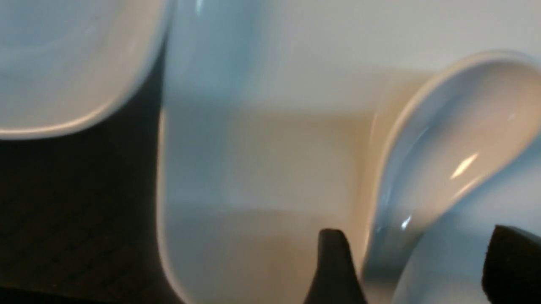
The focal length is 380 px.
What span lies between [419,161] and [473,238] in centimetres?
3.6

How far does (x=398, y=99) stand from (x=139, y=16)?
0.300 feet

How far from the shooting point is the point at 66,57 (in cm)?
13.9

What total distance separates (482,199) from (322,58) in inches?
2.99

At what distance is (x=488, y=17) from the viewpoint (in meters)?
0.13

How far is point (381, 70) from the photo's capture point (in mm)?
130

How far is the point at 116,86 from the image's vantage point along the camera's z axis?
13.6 cm

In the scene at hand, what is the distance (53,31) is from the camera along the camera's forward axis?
13.8 centimetres

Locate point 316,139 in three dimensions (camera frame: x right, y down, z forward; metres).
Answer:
(0.014, -0.007, 0.140)

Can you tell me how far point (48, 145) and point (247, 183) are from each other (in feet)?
0.27

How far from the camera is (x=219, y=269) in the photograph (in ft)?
0.49

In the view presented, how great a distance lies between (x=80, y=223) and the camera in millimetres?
164

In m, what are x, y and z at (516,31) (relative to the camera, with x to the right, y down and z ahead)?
(0.078, -0.042, 0.126)

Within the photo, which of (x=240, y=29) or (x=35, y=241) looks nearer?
(x=240, y=29)

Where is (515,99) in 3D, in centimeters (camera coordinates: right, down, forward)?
(7.7, -2.0, 12.6)

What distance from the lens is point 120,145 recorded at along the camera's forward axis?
0.15 m

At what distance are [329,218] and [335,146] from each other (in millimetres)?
28

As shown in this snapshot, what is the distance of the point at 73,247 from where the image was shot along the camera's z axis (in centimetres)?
16.7

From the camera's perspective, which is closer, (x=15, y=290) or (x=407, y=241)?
(x=407, y=241)

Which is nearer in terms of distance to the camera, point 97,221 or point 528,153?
point 528,153

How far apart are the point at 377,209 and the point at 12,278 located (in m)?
0.17
